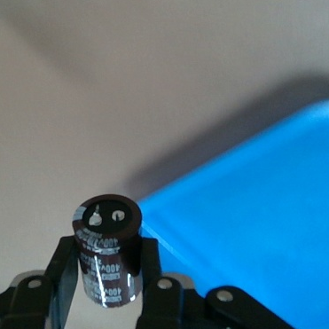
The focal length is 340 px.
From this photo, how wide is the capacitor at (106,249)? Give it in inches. 1.0 in
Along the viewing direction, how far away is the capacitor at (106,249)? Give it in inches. 5.3 in
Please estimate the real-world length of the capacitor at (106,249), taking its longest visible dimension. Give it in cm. 5.0 cm
